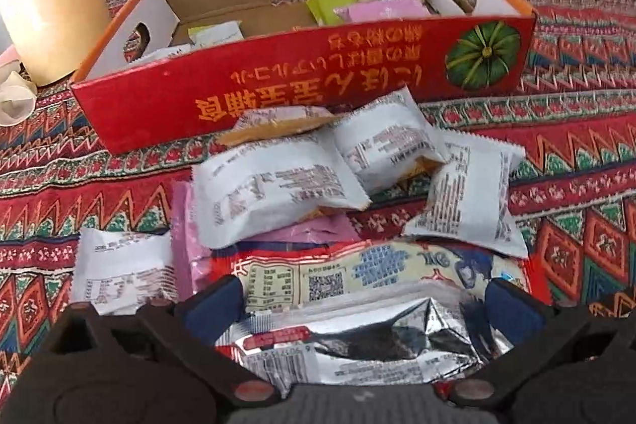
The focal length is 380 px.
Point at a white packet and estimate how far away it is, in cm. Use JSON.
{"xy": [262, 186], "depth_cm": 16.8}
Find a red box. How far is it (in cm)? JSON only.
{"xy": [461, 52], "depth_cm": 23.4}
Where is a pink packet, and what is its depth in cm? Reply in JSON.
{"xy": [192, 259], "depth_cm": 16.4}
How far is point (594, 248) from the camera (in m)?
0.18
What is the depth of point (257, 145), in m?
0.19
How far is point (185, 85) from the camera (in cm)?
21.1
